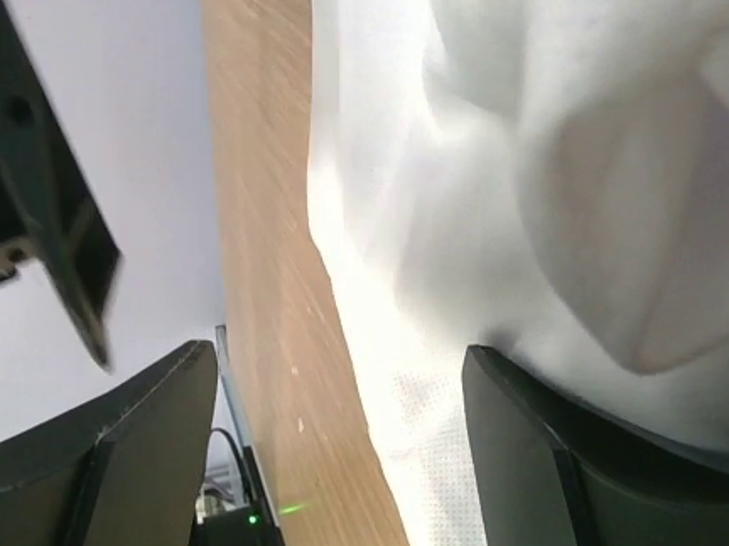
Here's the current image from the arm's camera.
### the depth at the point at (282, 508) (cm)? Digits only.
60.6

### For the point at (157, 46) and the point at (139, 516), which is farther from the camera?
point at (157, 46)

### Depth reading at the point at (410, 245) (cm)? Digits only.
15.2

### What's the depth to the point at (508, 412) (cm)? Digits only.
10.7

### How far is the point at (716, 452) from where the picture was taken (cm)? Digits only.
9.8

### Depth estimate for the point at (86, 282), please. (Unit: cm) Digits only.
17.8

